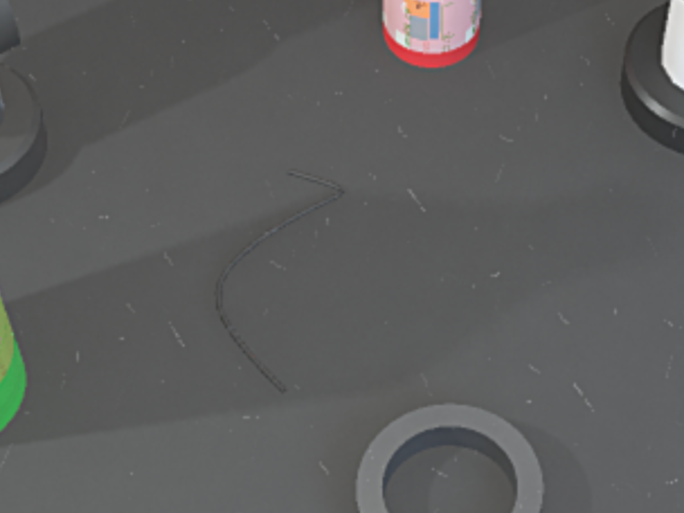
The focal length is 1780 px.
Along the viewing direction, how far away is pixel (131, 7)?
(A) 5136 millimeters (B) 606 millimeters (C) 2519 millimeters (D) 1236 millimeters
D
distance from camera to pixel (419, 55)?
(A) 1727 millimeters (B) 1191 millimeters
B
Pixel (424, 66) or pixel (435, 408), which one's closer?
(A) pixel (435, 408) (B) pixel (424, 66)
A
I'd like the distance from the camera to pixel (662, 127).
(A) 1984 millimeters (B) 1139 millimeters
B
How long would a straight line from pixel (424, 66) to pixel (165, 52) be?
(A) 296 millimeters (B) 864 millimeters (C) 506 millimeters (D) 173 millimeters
D
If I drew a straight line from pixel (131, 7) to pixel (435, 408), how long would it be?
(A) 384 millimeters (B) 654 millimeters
A
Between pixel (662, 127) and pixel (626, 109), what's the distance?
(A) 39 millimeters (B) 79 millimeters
A
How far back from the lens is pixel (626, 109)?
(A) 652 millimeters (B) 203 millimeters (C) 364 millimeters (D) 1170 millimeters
D
